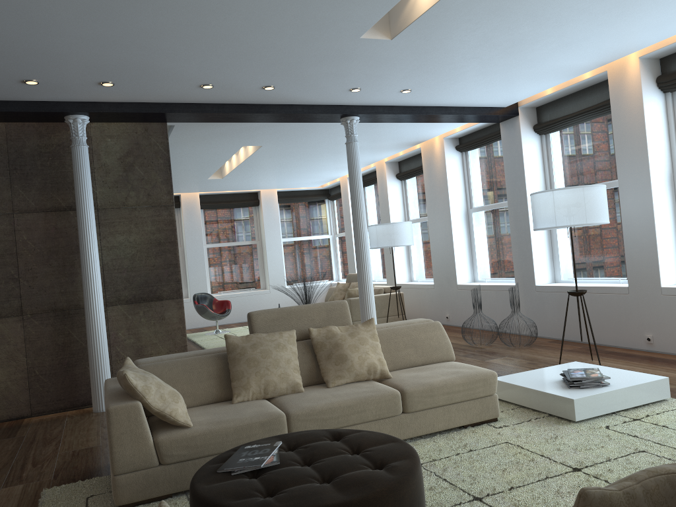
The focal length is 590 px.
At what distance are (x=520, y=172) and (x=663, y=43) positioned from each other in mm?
2361

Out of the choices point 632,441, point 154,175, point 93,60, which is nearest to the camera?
point 632,441

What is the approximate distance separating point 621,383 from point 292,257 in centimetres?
1055

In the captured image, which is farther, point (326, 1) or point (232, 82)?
point (232, 82)

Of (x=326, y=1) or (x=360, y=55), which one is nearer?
(x=326, y=1)

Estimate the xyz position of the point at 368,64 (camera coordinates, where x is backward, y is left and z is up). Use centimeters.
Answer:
(-531, -28, 172)

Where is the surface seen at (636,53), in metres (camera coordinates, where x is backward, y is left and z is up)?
(-5.92, -3.02, 2.02)

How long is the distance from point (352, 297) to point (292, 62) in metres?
5.24

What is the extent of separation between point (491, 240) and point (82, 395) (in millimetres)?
5960

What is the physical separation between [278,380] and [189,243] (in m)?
9.61

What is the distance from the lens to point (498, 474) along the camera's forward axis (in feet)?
10.4

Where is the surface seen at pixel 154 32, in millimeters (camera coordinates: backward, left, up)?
(-4176, 1311, 1575)

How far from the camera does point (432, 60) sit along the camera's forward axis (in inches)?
211

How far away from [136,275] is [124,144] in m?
1.39

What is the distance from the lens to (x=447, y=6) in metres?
4.20

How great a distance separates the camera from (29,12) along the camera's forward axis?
145 inches

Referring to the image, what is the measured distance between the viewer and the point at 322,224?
48.0ft

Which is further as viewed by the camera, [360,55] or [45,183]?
[45,183]

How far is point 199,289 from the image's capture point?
13055 millimetres

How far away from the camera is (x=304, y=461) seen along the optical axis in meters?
2.74

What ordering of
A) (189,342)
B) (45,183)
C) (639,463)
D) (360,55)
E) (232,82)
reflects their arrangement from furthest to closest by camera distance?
(189,342) → (45,183) → (232,82) → (360,55) → (639,463)

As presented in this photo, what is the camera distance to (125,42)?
430 centimetres

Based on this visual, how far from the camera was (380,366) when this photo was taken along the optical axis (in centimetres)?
415
